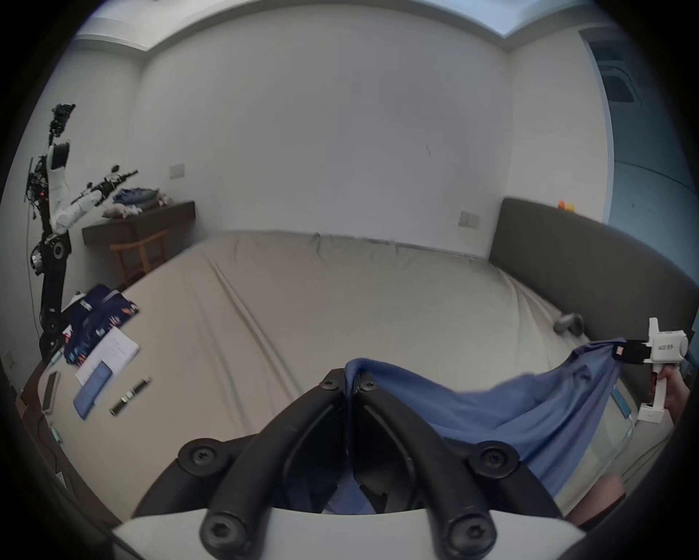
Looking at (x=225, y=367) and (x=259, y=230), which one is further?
(x=259, y=230)

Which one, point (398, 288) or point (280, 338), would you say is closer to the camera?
point (280, 338)

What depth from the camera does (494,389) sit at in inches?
14.28

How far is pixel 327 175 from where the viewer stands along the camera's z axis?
3.841 ft

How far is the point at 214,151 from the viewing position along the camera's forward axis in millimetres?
1037

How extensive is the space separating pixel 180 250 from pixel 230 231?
1.996 ft

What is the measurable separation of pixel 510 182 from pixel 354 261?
1329 mm

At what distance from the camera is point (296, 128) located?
102.4 centimetres

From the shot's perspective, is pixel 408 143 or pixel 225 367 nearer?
pixel 225 367

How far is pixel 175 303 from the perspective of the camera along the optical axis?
0.52 meters

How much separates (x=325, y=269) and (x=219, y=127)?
1264mm

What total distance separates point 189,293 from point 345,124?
1207mm

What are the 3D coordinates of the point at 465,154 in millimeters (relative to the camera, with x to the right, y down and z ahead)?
(772, -849, 1082)

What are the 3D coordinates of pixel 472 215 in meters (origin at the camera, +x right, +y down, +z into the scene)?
(0.874, -0.469, 1.268)

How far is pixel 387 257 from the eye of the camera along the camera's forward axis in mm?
1077

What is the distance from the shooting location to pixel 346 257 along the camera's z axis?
1.02 m

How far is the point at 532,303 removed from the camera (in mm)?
766
